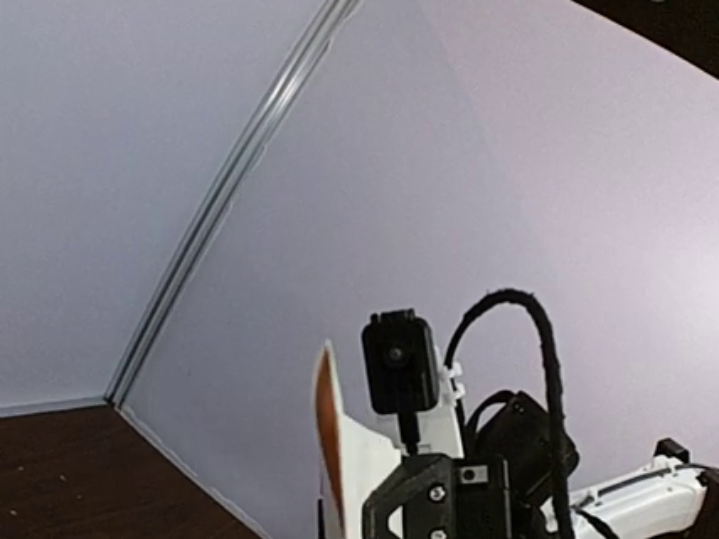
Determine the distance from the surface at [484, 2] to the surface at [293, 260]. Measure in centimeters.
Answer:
51.9 cm.
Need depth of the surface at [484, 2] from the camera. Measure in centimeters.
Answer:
84.0 cm.
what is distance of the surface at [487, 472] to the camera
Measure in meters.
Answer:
0.278 m.
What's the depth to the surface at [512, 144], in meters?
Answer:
0.796 m.
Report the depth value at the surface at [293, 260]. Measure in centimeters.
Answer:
87.1 cm.
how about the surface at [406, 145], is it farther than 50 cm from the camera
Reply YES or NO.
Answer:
YES.
